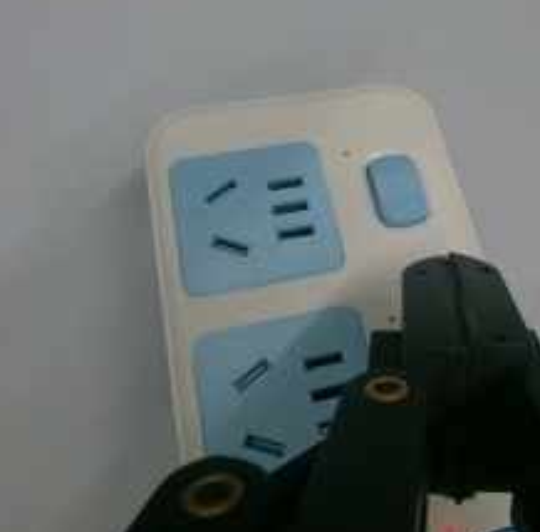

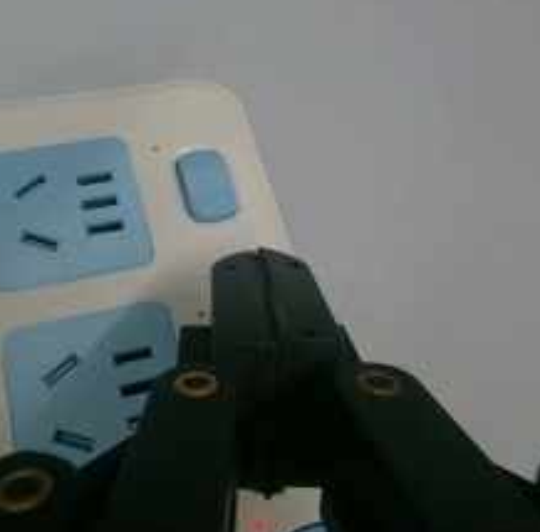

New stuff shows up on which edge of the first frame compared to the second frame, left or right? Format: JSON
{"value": "left"}
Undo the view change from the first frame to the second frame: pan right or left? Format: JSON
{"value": "left"}
